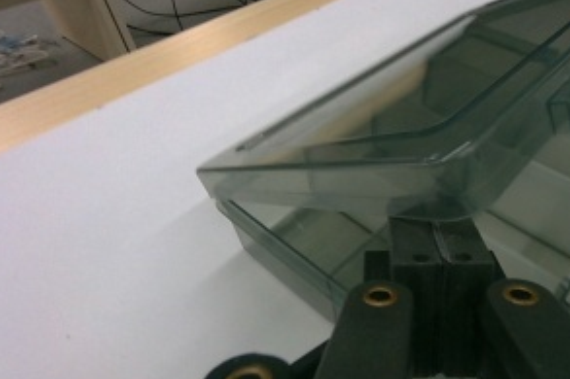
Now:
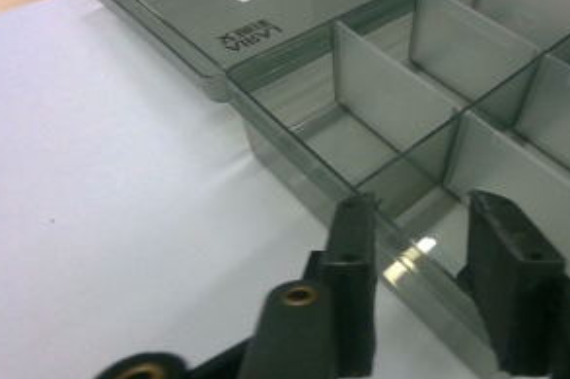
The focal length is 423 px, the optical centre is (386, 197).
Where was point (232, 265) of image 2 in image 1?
[230, 353]
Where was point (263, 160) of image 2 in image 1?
[251, 253]
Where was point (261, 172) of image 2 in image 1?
[250, 262]
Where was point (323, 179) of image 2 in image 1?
[303, 270]
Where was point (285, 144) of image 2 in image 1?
[266, 240]
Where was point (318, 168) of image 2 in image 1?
[297, 260]
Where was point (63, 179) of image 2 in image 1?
[72, 292]
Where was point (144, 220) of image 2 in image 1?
[148, 321]
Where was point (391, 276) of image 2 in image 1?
hidden
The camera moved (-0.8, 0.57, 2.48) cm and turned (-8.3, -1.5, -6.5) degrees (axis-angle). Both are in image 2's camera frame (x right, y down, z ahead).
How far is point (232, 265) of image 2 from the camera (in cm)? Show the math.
Same point in image 1: (230, 353)
Lens distortion: small
With the camera's turn undone = (230, 353) rotated by (8.3, 1.5, 6.5) degrees = (236, 269)
Disparity in x = 236 − 232 = 4 px, too small to triangulate
Estimated depth ≈ 14.5 cm
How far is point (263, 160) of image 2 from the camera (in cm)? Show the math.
Same point in image 1: (251, 253)
Lens distortion: small
With the camera's turn undone = (251, 253) rotated by (8.3, 1.5, 6.5) degrees = (262, 177)
Disparity in y = 177 − 160 = 17 px
Pixels from centre = 177 − 197 = -20 px
Depth = (focal length × move down − pixels from centre × move ahead) ÷ disparity = (423 × 0.57 − (-20) × 2.48) ÷ 17 = (241.11 − (-49.6)) ÷ 17 = 290.71 ÷ 17 = 17.1 cm
